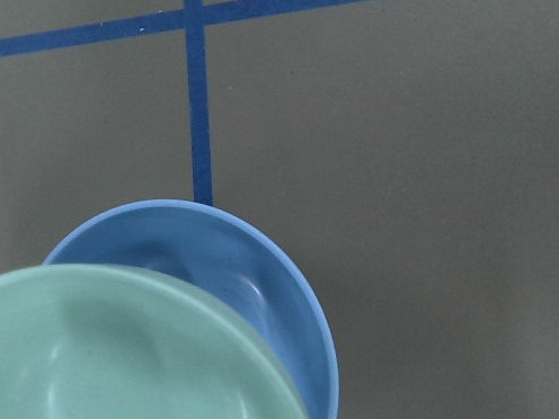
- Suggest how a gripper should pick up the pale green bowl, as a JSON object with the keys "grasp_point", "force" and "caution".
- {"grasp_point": "rim", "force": "gentle", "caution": "avoid bumping the blue bowl next to it"}
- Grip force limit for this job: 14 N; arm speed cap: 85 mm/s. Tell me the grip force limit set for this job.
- 14 N
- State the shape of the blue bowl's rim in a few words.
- Round, like a circle.
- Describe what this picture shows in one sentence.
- A pale green bowl partly covers a blue bowl on a dark grey surface marked with blue lines.
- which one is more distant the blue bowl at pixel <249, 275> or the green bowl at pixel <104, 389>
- the blue bowl
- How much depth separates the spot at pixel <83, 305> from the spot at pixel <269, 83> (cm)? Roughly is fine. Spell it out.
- seven centimetres
